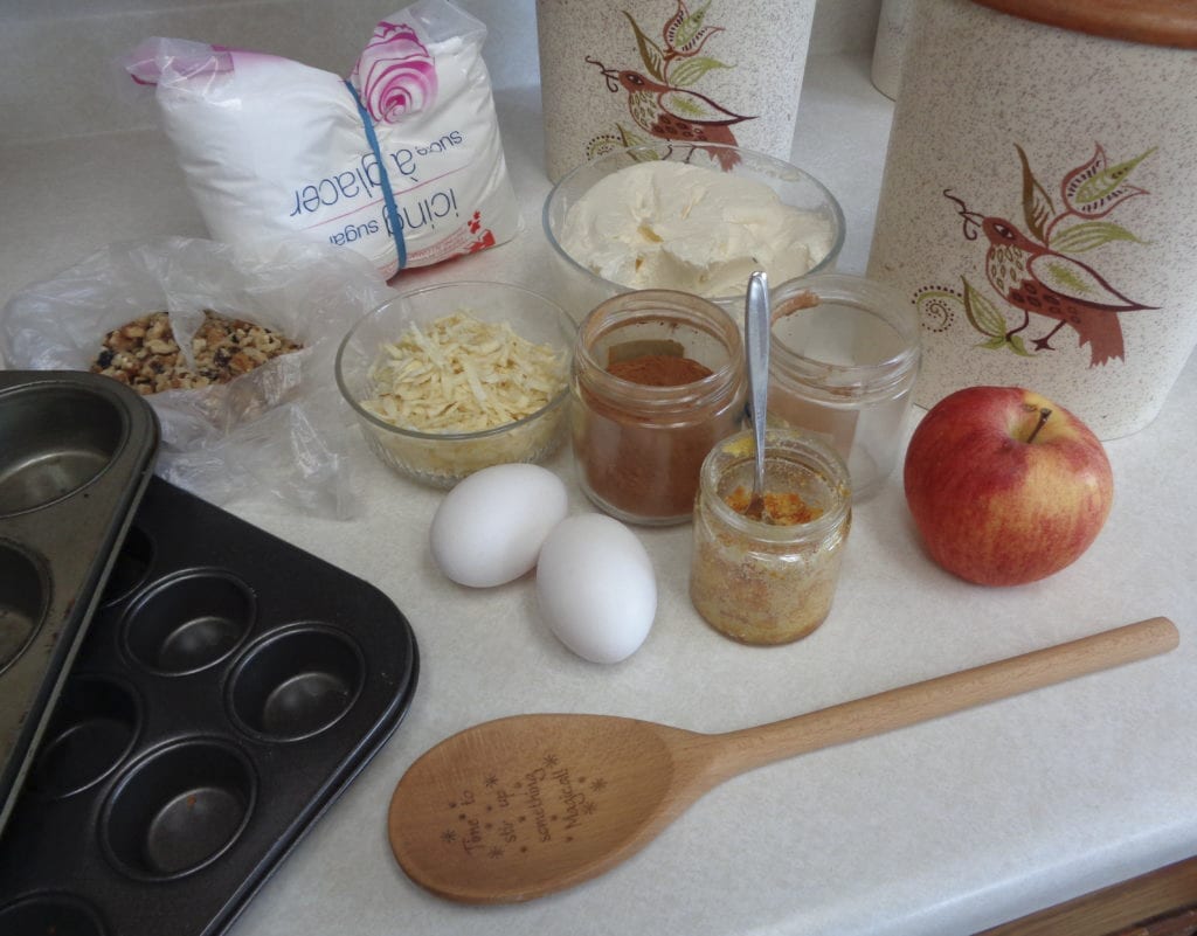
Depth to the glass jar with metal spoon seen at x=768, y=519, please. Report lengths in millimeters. 477
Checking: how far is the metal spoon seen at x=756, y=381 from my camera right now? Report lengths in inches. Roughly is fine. 19
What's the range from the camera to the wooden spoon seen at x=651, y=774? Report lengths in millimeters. 441
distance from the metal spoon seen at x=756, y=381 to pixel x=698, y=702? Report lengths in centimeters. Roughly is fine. 12
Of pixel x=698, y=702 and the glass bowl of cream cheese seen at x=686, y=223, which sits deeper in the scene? glass bowl of cream cheese seen at x=686, y=223
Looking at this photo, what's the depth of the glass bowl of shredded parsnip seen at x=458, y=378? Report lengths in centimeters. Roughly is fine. 55
